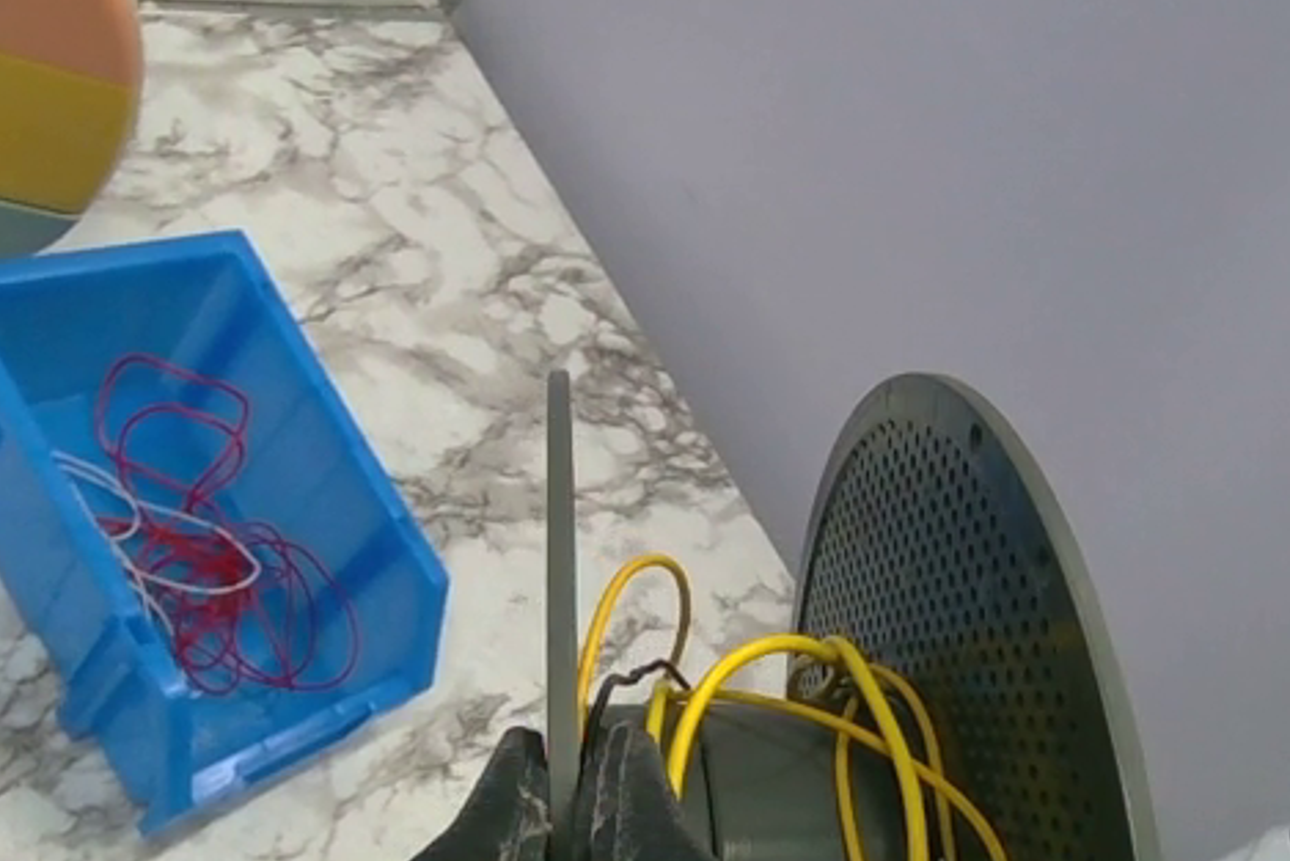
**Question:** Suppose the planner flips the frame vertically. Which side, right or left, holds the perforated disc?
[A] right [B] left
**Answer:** [A] right

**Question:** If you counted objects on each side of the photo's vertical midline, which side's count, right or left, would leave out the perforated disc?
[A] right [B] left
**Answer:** [B] left

